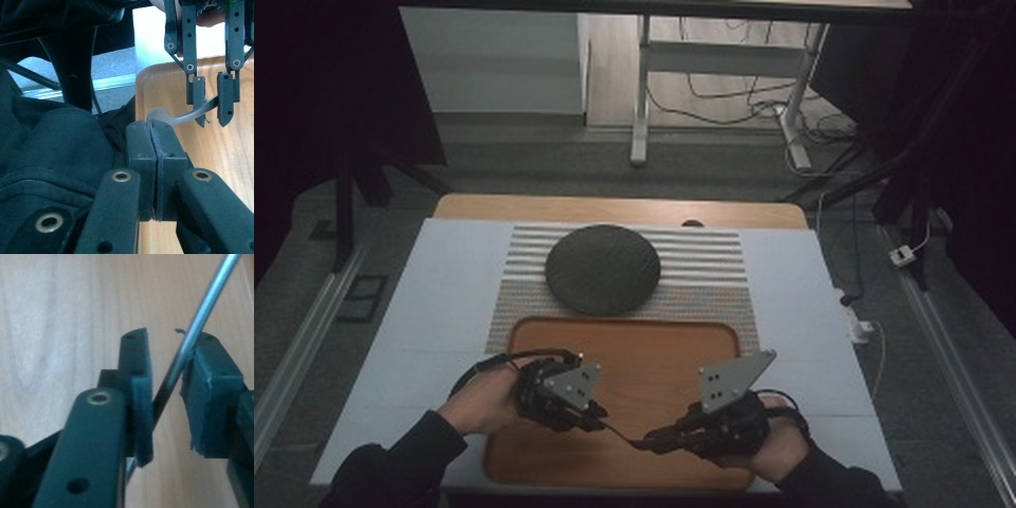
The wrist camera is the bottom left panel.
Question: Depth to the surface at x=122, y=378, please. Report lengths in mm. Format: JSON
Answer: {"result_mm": 87}

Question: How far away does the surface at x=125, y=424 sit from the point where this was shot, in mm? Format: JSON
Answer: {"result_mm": 75}

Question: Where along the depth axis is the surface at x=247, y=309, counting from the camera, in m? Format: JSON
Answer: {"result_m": 0.168}

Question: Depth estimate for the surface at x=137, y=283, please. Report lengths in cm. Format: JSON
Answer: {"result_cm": 17.8}

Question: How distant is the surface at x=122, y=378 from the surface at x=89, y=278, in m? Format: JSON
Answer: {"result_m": 0.115}

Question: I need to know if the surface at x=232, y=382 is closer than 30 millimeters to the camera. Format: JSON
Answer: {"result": false}

